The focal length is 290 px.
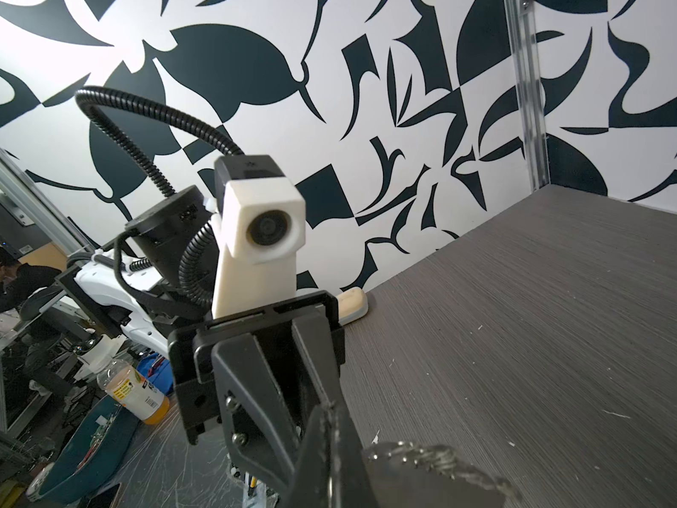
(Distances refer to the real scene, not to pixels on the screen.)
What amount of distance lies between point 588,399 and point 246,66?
72.5 centimetres

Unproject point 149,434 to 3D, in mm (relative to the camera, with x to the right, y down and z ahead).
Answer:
(-448, 400, 653)

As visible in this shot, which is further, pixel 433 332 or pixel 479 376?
pixel 433 332

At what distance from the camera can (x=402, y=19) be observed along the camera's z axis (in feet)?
1.903

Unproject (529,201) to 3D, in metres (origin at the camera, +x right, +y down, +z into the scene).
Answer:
(0.463, -0.119, 0.709)

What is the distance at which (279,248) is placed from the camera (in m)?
0.136

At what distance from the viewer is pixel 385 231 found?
75.0 centimetres

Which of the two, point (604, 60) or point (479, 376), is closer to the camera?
point (479, 376)

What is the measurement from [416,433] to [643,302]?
36.5 centimetres

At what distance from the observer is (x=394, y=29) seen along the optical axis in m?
0.583

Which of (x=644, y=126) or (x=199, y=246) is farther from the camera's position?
(x=644, y=126)

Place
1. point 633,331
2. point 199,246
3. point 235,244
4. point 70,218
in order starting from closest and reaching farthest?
point 235,244
point 199,246
point 633,331
point 70,218

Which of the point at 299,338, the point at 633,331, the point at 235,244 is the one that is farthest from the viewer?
the point at 633,331

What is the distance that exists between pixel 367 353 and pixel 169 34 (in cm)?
66.2

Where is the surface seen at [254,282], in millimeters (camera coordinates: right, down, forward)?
(-45, 14, 152)

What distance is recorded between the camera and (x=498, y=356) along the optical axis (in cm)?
44.6

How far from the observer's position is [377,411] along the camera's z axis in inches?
18.13

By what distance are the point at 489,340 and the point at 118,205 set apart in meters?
0.754

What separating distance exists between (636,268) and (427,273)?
1.091 feet

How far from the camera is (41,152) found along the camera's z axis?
527 mm

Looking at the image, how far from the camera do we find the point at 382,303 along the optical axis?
657mm

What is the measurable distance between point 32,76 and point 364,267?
2.453 ft

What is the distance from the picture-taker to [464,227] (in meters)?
0.793
